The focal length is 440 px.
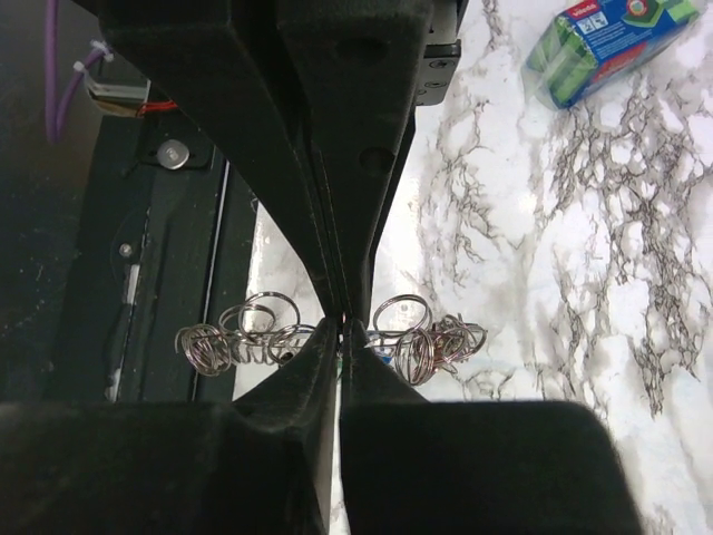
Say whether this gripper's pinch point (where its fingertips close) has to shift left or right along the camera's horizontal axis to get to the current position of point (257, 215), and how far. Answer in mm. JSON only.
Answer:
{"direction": "left", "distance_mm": 90}

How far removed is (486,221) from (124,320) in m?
0.35

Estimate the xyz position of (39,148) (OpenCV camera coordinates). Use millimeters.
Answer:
(-311, -118, 420)

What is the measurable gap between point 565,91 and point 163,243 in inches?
16.33

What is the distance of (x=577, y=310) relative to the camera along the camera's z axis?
0.41 meters

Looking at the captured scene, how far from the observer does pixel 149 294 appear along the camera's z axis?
1.298ft

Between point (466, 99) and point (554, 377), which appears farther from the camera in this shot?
point (466, 99)

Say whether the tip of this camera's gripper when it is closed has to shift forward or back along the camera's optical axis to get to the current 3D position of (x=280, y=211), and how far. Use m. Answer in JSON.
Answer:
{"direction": "back", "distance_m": 0.037}

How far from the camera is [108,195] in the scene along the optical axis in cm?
41.2

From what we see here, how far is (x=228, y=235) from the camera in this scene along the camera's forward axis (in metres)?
0.41

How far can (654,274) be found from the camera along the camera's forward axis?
1.369 ft

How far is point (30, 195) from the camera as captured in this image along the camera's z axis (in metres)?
0.41

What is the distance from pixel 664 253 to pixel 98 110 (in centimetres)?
57.5

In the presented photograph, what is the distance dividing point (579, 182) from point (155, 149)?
419mm

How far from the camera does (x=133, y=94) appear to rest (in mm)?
433

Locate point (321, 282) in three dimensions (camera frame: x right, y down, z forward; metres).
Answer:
(-0.012, 0.004, 0.135)

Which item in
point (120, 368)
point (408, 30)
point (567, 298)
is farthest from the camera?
point (567, 298)

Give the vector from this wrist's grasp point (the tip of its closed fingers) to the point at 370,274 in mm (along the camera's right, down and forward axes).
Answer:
(10, -18, 7)

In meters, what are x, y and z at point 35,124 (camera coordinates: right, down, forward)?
(-0.319, -0.143, 0.425)

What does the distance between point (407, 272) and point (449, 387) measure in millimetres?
110

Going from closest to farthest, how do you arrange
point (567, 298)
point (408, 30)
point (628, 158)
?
point (408, 30) → point (567, 298) → point (628, 158)

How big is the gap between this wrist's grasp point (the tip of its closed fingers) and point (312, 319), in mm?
253

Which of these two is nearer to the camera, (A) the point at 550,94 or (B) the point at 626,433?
(B) the point at 626,433

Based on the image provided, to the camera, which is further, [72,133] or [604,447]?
[72,133]

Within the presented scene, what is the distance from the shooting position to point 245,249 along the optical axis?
41.0 centimetres

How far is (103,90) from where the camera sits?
1.420 feet

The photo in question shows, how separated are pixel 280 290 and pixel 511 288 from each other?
0.22 metres
